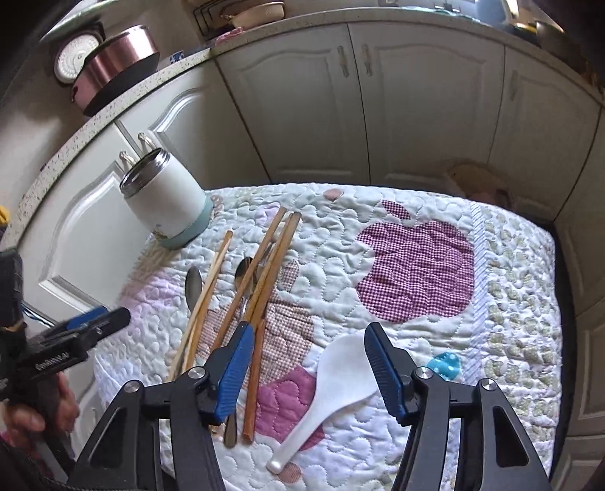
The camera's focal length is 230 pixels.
Let me know how far beyond the point at [284, 219] the point at [485, 143] sits along the viewing direction. Spell it out.
Twenty-four centimetres
Straight-line distance, the point at [284, 219] to the point at [449, 165]? Spell it out.
Seventy-four centimetres
How far would I have to move to get from the point at [364, 129] to the point at [485, 143] in a straight line? Spell it out.
Forty-four centimetres
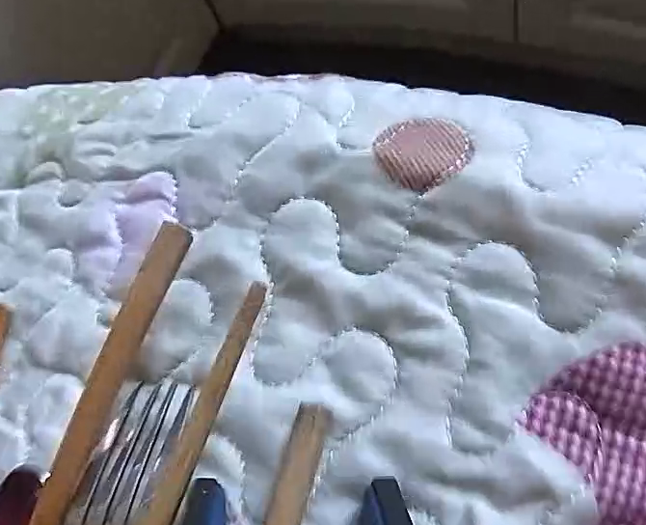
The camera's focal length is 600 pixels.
Let me know how far beyond the point at [154, 337] the point at [476, 35] sits along the viewing direction. Spell it out.
Sixty-three centimetres
Straight-line distance, the point at [592, 383] to the point at [68, 138]? Spell it out.
Eighteen centimetres
How far would I have to move to get from the point at [455, 50] to the point at [476, 35] in a straight line? Spell it out.
Five centimetres
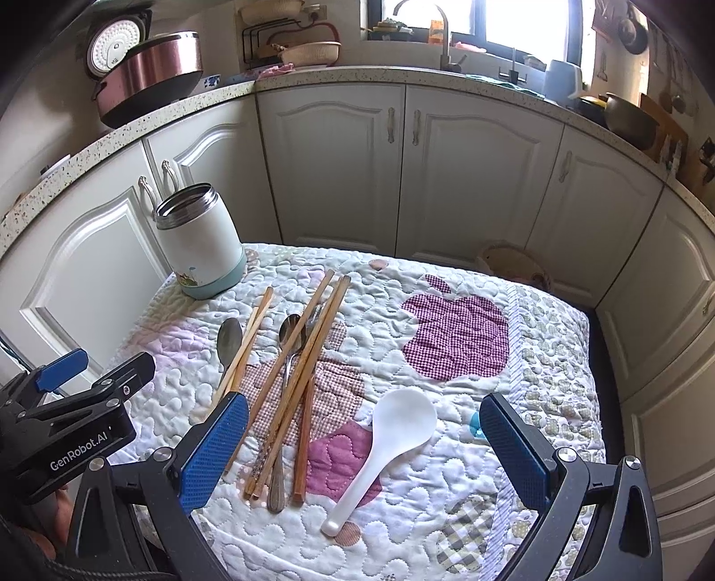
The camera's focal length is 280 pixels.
Let me know how far beyond the point at [346, 444] the point at [227, 176] sits along the viewing direction. Spell it out.
Forty-three centimetres
Straight-line distance, the point at [317, 449] to the point at [549, 194]? Spell it out.
Ninety centimetres
How far would I have to move to get from the point at [245, 382] to the point at [227, 176] in a straight line? Spell it out.
Sixty-six centimetres
